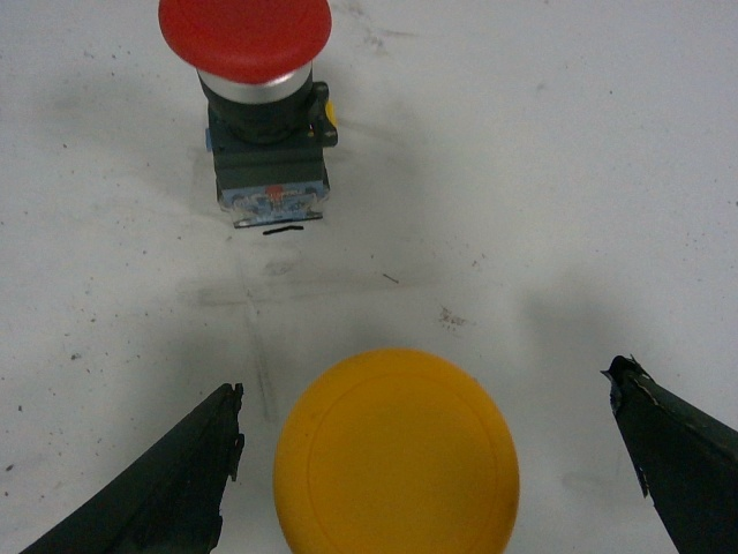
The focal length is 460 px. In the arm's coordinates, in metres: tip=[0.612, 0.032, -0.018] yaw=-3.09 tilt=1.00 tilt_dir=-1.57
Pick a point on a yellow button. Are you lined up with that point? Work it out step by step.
Yellow button: pixel (396, 461)
Where the gripper would land, going straight down: (405, 385)
Error right in the image ~ -0.006 m
Error up in the image ~ -0.019 m
Image right, in the arm's axes = (cos(yaw), sin(yaw)) = (cos(-3.09), sin(-3.09)) = (-0.999, -0.052)
Image up, in the arm's axes = (-sin(yaw), cos(yaw)) = (0.052, -0.999)
Move = error right * image right + error up * image up = -0.006 * (-0.999, -0.052) + (-0.019) * (0.052, -0.999) = (0.005, 0.019) m
Goal = tip + move = (0.612, 0.032) + (0.005, 0.019) = (0.617, 0.051) m
Distance to move = sqrt(0.005**2 + 0.019**2) = 0.01965 m
Lined up (within 0.02 m)? 0.01965 < 0.02, so yes
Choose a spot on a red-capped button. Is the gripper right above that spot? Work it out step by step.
Red-capped button: pixel (242, 40)
Where the gripper would land, going straight down: (405, 385)
Error right in the image ~ -0.040 m
Error up in the image ~ 0.066 m
Image right, in the arm's axes = (cos(yaw), sin(yaw)) = (cos(-3.09), sin(-3.09)) = (-0.999, -0.052)
Image up, in the arm's axes = (-sin(yaw), cos(yaw)) = (0.052, -0.999)
Move = error right * image right + error up * image up = -0.040 * (-0.999, -0.052) + 0.066 * (0.052, -0.999) = (0.043, -0.064) m
Goal = tip + move = (0.612, 0.032) + (0.043, -0.064) = (0.655, -0.032) m
Distance to move = sqrt(0.043**2 + (-0.064)**2) = 0.077 m
Lined up (within 0.02 m)? 0.077 >= 0.02, so no
